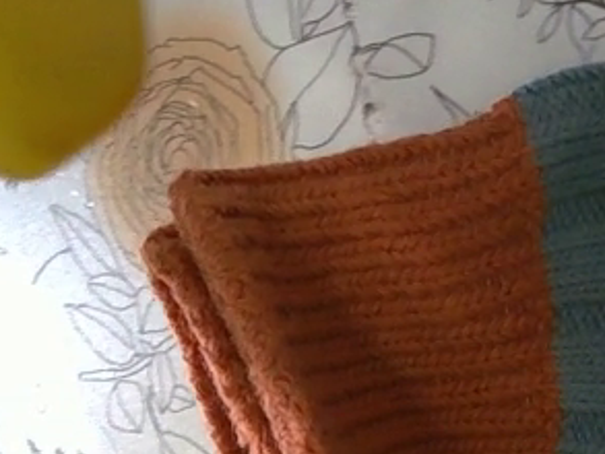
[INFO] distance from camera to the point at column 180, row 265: 8 centimetres
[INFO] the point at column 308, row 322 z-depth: 8 centimetres
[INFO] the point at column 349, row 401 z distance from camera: 8 centimetres
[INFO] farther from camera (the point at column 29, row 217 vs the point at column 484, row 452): the point at column 29, row 217
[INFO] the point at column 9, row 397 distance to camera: 15 centimetres
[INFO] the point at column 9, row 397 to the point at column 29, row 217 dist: 3 centimetres
